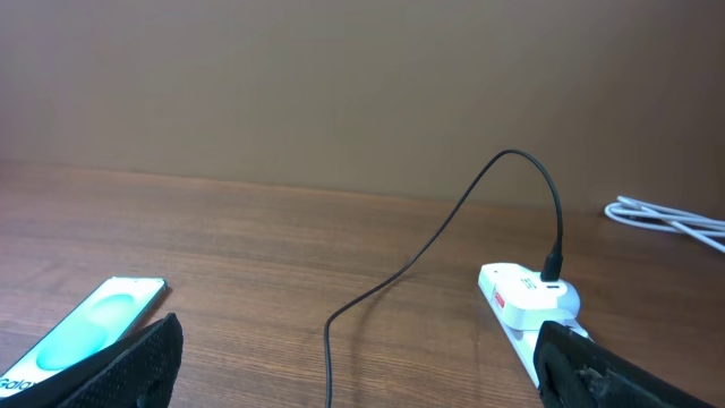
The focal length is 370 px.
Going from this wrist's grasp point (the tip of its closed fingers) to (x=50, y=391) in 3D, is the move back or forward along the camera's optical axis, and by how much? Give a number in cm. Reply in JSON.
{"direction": "back", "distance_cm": 3.6}

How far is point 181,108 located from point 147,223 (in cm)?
22.4

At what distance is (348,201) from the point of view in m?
0.607

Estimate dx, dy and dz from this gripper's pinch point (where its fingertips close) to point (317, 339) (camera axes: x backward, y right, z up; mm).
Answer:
(-239, -37, -90)

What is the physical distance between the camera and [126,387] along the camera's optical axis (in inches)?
2.90

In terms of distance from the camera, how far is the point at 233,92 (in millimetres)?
606

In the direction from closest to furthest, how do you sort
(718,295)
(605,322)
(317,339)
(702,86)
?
(317,339) → (605,322) → (718,295) → (702,86)

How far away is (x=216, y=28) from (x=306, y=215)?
322 mm

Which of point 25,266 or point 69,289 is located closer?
point 69,289

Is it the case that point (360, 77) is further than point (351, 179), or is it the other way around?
point (351, 179)

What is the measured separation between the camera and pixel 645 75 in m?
0.502

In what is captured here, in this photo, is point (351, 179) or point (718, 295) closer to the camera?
point (718, 295)

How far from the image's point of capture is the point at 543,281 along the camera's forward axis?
0.326m

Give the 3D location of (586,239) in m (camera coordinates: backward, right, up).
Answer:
(-0.510, 0.317, -0.052)

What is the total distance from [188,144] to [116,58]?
7.02 inches

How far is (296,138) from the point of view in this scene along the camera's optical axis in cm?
62.3

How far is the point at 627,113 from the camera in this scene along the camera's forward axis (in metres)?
0.526

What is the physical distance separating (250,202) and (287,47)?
24.8cm

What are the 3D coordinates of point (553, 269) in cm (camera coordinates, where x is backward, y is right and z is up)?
(-32.2, 17.1, -5.9)

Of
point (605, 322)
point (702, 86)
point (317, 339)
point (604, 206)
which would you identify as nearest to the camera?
point (317, 339)

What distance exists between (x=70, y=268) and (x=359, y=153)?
16.46 inches

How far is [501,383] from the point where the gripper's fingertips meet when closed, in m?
0.259

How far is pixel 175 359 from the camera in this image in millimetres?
92

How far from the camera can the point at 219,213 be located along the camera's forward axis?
21.78 inches

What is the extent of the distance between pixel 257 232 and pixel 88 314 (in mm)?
210

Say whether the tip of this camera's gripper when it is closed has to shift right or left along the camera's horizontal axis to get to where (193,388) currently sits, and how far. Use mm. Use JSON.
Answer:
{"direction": "left", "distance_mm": 130}

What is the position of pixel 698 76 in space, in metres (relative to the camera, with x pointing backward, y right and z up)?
(-0.494, 0.460, 0.171)
